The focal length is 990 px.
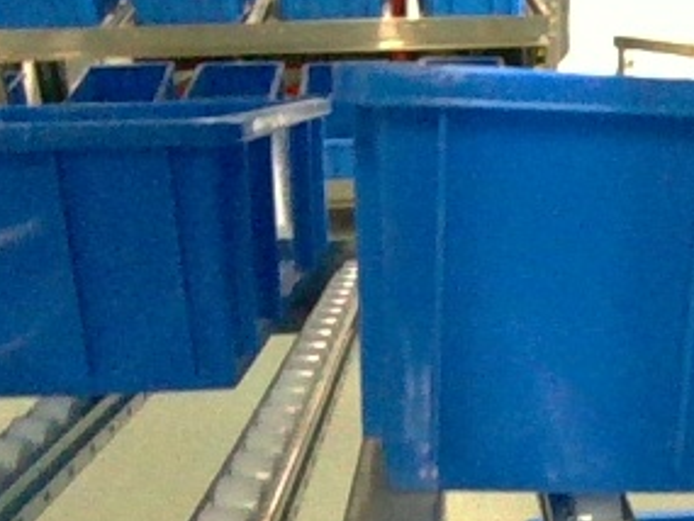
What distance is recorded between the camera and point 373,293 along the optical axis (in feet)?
1.321

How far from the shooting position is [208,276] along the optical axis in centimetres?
64.0

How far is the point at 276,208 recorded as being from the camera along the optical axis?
0.809 m

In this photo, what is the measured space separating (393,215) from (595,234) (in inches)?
3.04

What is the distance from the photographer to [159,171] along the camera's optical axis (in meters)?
0.623

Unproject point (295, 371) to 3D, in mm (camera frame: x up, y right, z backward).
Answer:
(-76, -33, -689)

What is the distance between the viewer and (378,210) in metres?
0.390

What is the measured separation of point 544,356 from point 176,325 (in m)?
0.317

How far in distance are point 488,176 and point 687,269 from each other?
86 mm

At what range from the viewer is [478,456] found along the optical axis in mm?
400

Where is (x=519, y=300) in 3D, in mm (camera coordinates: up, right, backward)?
(-15, 68, -382)

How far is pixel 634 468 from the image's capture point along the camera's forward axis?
0.393 meters

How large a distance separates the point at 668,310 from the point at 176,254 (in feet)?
1.131

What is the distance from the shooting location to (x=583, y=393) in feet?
1.273

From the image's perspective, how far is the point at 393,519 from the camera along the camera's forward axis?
38.3 cm

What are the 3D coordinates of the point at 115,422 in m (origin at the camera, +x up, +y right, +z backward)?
(-0.114, -0.157, -0.714)
